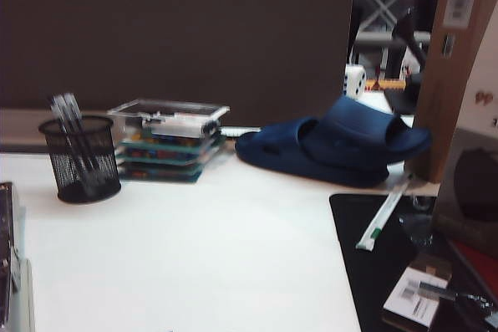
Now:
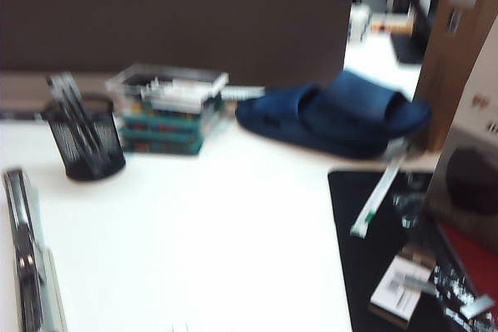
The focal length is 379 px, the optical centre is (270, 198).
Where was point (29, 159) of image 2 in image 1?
[22, 183]
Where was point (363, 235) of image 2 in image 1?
[370, 248]
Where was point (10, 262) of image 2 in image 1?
out of view
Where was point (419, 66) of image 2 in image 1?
[414, 114]
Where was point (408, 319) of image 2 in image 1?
[428, 325]
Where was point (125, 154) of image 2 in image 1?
[122, 180]
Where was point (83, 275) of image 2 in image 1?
[61, 285]
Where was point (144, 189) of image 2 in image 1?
[138, 208]
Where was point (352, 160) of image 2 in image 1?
[353, 188]
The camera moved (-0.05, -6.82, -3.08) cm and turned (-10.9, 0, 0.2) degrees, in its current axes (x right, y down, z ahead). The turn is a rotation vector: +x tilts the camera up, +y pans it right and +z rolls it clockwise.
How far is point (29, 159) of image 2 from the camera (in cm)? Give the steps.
In image 1: (22, 183)
Lens distortion: small
Corrected for the turn = (22, 183) rotated by (10.9, 0, -0.2) degrees = (15, 110)
Disparity in y = 110 − 159 = -49 px
Pixels from centre = 110 − 198 = -88 px
Depth = (focal length × move down − pixels from centre × move ahead) ÷ disparity = (379 × (-6.82) − (-88) × (-3.08)) ÷ (-49) = (-2584.78 − 271.04) ÷ (-49) = -2855.82 ÷ (-49) = 58.3 cm
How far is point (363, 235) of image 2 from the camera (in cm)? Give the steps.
In image 1: (370, 248)
Lens distortion: small
Corrected for the turn = (370, 248) rotated by (10.9, 0, -0.2) degrees = (369, 175)
Disparity in y = 175 − 235 = -60 px
Pixels from centre = 175 − 198 = -23 px
Depth = (focal length × move down − pixels from centre × move ahead) ÷ disparity = (379 × (-6.82) − (-23) × (-3.08)) ÷ (-60) = (-2584.78 − 70.84) ÷ (-60) = -2655.62 ÷ (-60) = 44.3 cm
